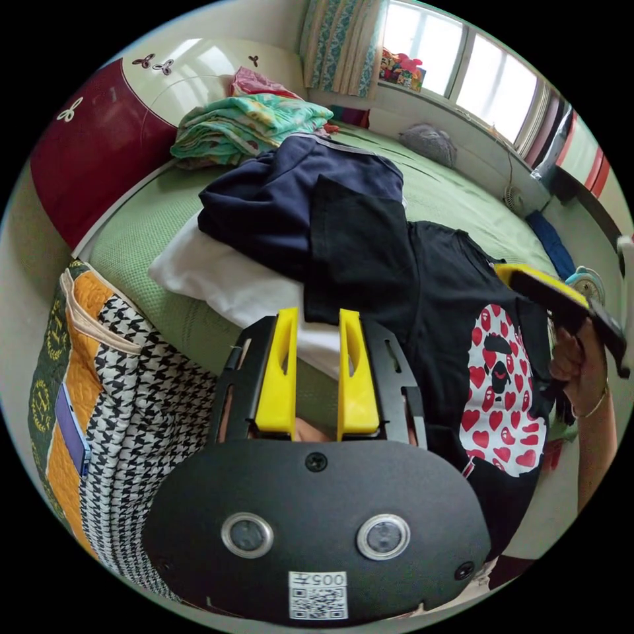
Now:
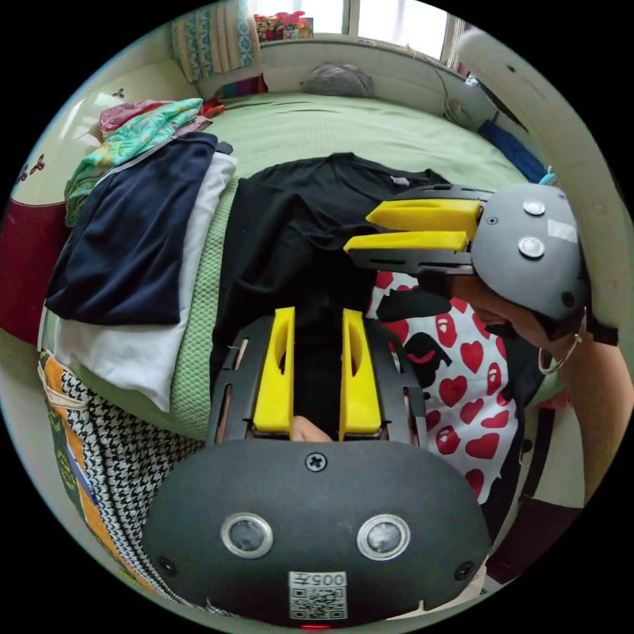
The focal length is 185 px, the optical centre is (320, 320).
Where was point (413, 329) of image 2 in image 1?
[497, 358]
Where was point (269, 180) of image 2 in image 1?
[427, 232]
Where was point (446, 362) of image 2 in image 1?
[508, 382]
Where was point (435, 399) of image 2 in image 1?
[502, 403]
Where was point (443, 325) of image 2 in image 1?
[508, 361]
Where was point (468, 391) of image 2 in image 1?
[515, 403]
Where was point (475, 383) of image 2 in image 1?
[518, 399]
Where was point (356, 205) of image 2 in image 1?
[473, 275]
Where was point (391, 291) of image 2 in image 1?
[489, 334]
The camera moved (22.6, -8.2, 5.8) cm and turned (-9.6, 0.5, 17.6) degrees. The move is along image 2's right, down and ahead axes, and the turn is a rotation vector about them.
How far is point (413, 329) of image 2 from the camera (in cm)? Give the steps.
In image 1: (497, 358)
Lens distortion: too large to triangulate
Depth: about 18.8 cm
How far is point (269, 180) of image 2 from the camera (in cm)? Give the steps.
In image 1: (427, 232)
Lens distortion: too large to triangulate
Depth: about 22.7 cm
